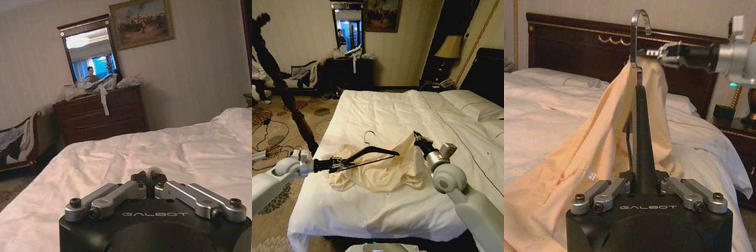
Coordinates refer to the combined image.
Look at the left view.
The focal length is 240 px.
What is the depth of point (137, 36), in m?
3.42
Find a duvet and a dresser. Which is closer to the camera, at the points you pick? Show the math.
Duvet: pixel (198, 152), depth ≈ 111.5 cm
Dresser: pixel (100, 115), depth ≈ 315.5 cm
Depths: 111.5 < 315.5
Answer: duvet
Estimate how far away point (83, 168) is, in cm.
122.7
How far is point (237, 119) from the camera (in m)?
1.33
